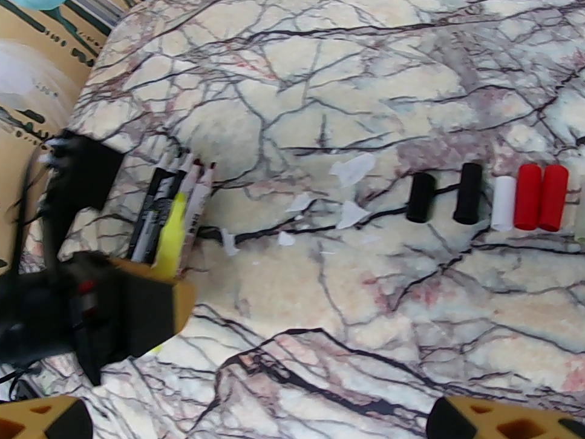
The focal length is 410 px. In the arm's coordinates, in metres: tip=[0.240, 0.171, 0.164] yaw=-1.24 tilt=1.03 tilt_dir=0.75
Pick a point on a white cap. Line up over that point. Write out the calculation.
White cap: at (504, 197)
Going straight down, the gripper lands at: (425, 370)
Gap right in the picture ≈ 0.065 m
Gap up in the picture ≈ 0.093 m
Picture right, in the arm's axes = (cos(yaw), sin(yaw)) = (cos(-1.24), sin(-1.24)) = (0.325, -0.946)
Picture up, in the arm's axes = (-sin(yaw), cos(yaw)) = (0.946, 0.325)
Move = gap right × picture right + gap up × picture up = 0.065 × (0.325, -0.946) + 0.093 × (0.946, 0.325) = (0.109, -0.031) m
Target = tip + move = (0.240, 0.171) + (0.109, -0.031) = (0.349, 0.140) m
Length of the move = √(0.109² + (-0.031)²) = 0.113 m
Lined up before moving (within 0.02 m)? 0.113 ≥ 0.02, so no
